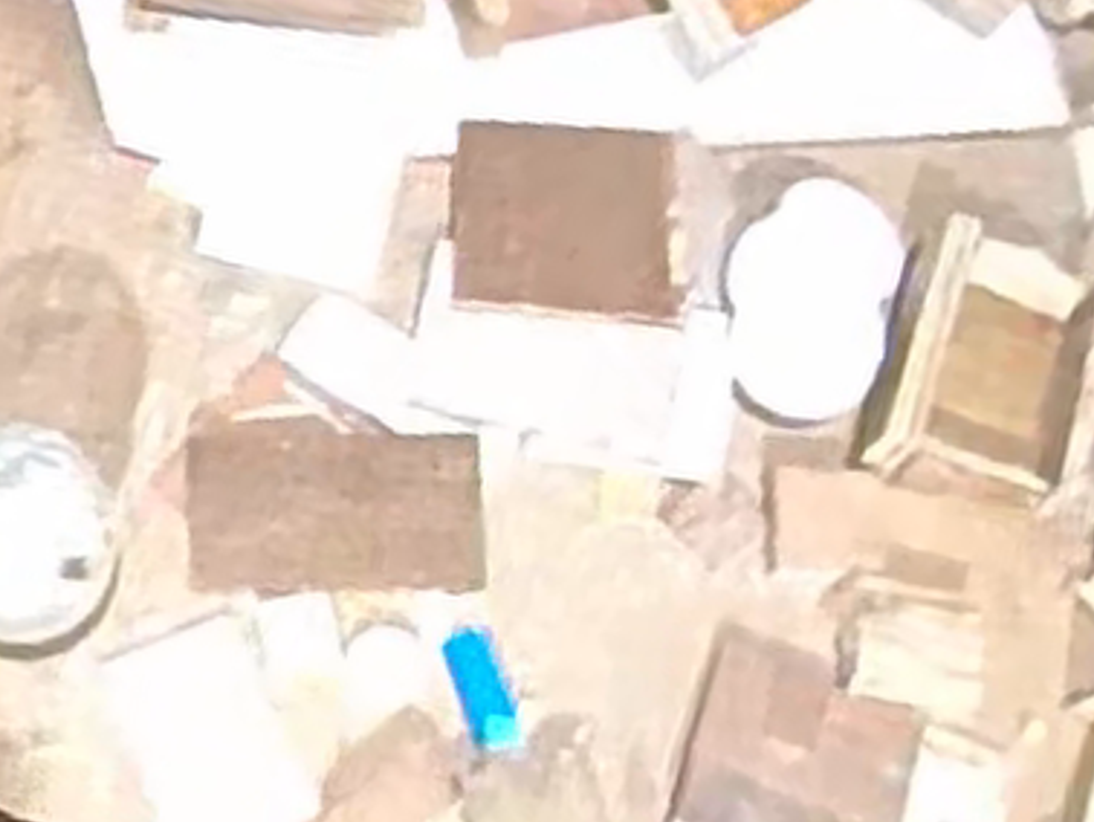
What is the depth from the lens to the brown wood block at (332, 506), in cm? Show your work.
Edge pixels: (182, 509), (483, 506)
Physical size parallel to the image plane ≈ 11.3 cm
Apparent size = √((483 - 182)² + (509 - 506)²) = 301 px
Focal length ≈ 1960 px
Depth = focal length · physical size / apparent size = 1960 · 11.3 / 301 = 73.6 cm
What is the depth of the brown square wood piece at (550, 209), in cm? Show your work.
Edge pixels: (448, 222), (671, 222)
Physical size parallel to the image plane ≈ 8.7 cm
Apparent size = 671 - 448 = 223 px
Depth = focal length · physical size / apparent size = 1960 · 8.7 / 223 = 76.5 cm
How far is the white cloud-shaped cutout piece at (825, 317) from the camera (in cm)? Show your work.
Edge pixels: (814, 176), (814, 428)
Physical size parallel to the image plane ≈ 10.0 cm
Apparent size = 428 - 176 = 252 px
Depth = focal length · physical size / apparent size = 1960 · 10.0 / 252 = 77.8 cm
